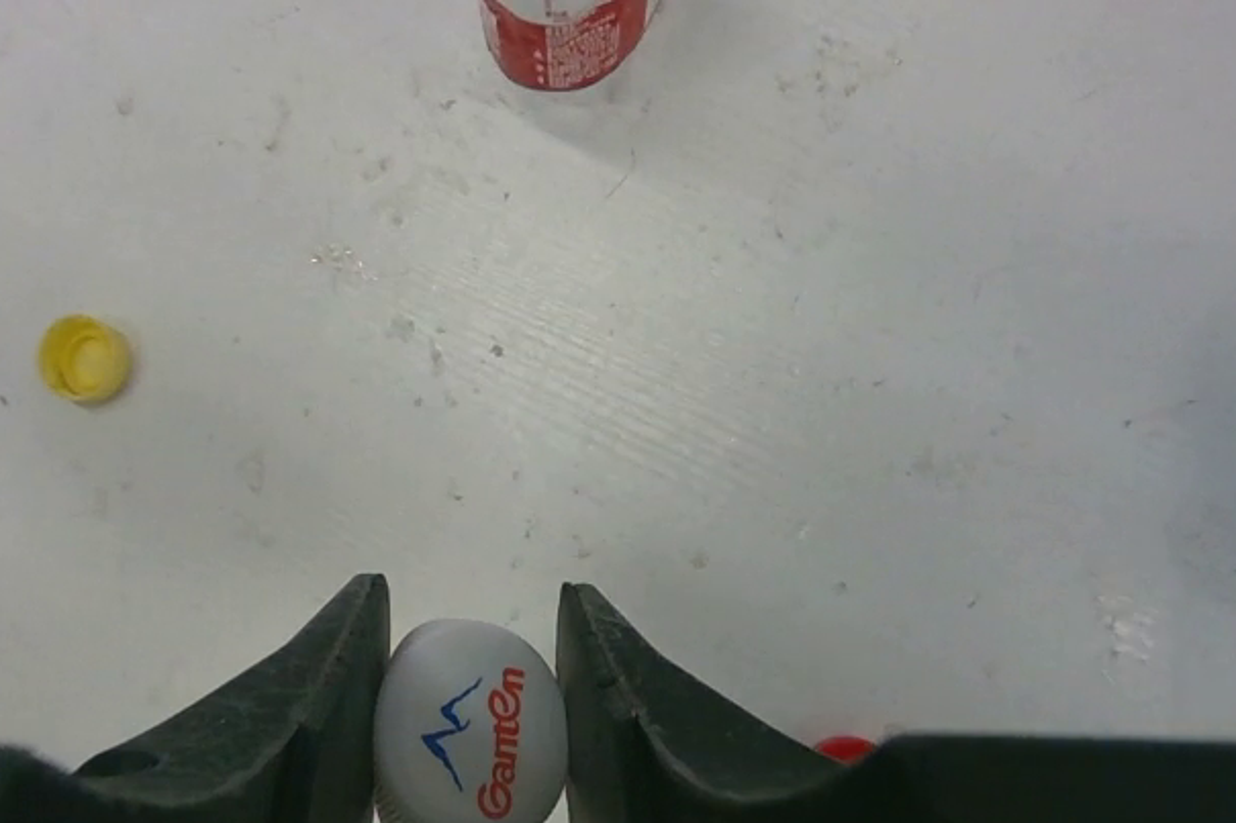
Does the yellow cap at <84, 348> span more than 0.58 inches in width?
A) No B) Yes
B) Yes
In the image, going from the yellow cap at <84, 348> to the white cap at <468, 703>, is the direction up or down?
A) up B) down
B) down
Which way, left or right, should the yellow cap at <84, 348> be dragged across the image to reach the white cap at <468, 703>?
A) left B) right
B) right
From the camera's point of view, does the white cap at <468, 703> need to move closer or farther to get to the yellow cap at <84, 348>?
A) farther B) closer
A) farther
